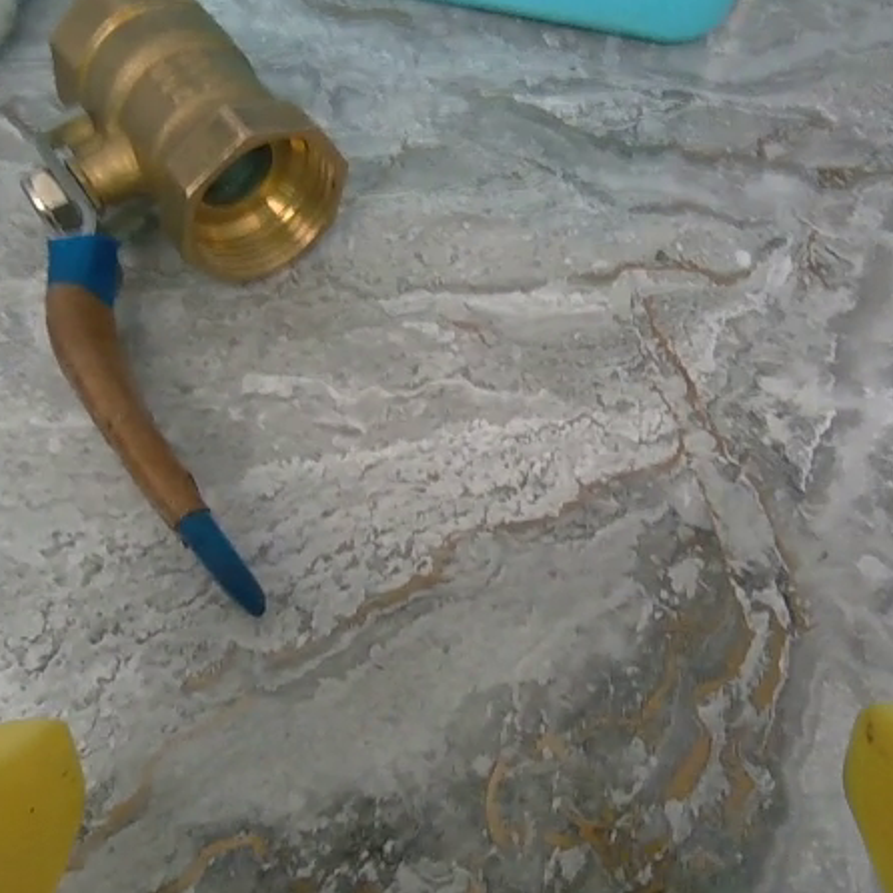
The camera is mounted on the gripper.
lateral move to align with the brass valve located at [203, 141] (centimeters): 4.7 to the left
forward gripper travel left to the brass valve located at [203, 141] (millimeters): 84
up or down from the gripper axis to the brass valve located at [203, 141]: up
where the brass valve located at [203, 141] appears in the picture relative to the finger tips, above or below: above
